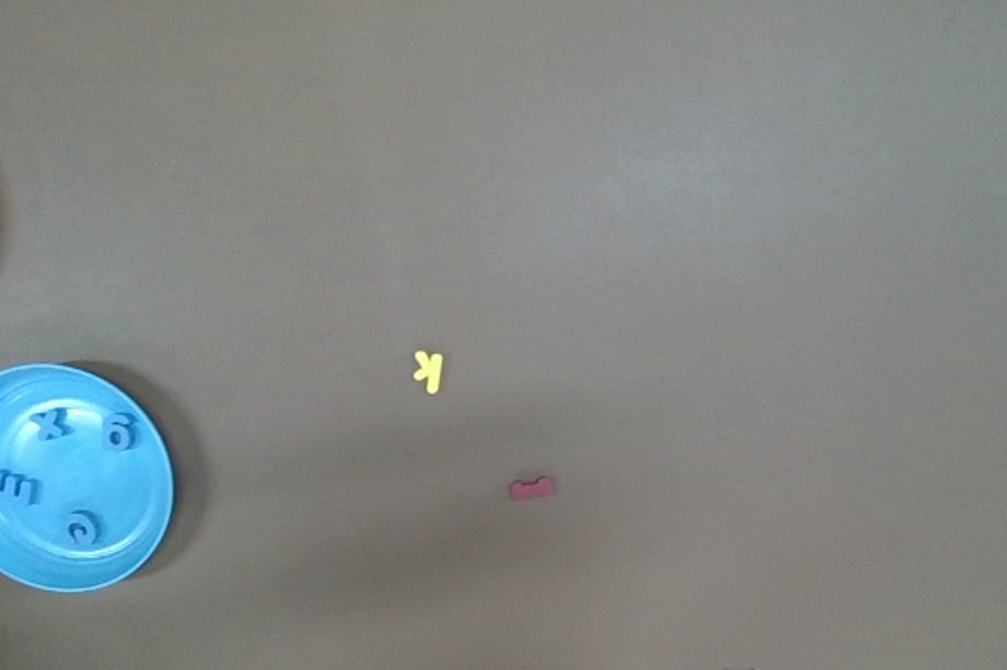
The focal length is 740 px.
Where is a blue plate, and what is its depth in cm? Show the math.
Pixel: (58, 472)
Endpoints: (57, 366), (57, 591)
Apparent span = 591 - 366 = 225 px
Actual span: about 19.6 cm
Depth = focal length * actual span / apparent span = 740 * 19.6 / 225 = 64.5 cm
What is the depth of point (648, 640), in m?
0.66
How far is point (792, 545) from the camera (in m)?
0.64
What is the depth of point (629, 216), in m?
0.59
